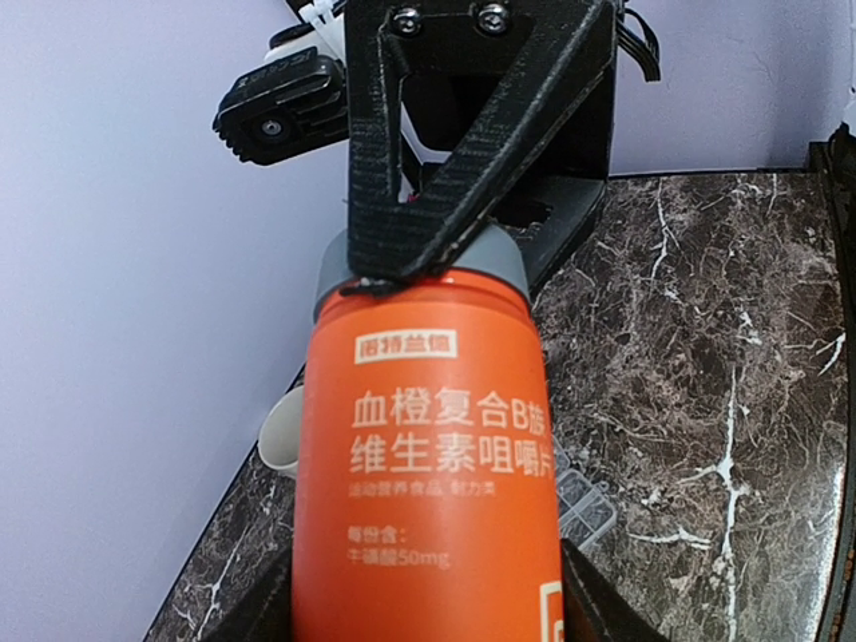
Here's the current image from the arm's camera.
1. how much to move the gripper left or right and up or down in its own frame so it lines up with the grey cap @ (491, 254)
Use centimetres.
right 1.3, up 6.2
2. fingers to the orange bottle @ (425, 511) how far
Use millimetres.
36
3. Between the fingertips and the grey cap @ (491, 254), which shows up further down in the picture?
the fingertips
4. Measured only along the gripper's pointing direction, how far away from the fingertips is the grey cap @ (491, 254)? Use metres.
0.028
